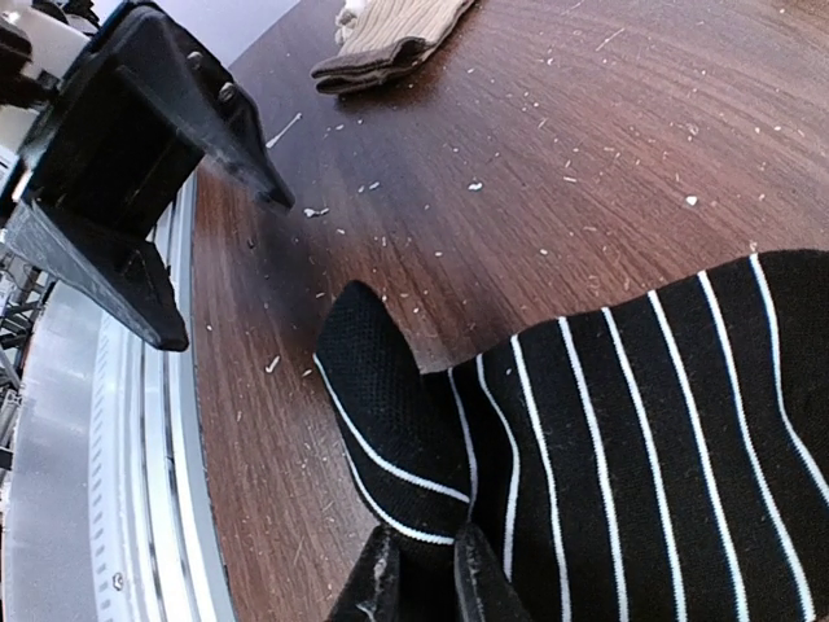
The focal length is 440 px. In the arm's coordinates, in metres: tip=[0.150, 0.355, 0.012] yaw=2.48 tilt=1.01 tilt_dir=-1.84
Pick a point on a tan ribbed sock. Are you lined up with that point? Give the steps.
Tan ribbed sock: pixel (416, 31)
Going straight down, the gripper lands at: (427, 543)
Gap right in the picture: about -0.003 m
Gap up in the picture: about 0.236 m
Picture right, in the arm's axes = (cos(yaw), sin(yaw)) = (cos(2.48), sin(2.48)) = (-0.789, 0.614)
Picture up, in the arm's axes = (-sin(yaw), cos(yaw)) = (-0.614, -0.789)
Move = gap right * picture right + gap up * picture up = -0.003 * (-0.789, 0.614) + 0.236 * (-0.614, -0.789) = (-0.143, -0.188) m
Goal = tip + move = (0.150, 0.355) + (-0.143, -0.188) = (0.007, 0.167) m
Length of the move = sqrt((-0.143)^2 + (-0.188)^2) = 0.236 m
Lined up (within 0.02 m)? 0.236 >= 0.02, so no
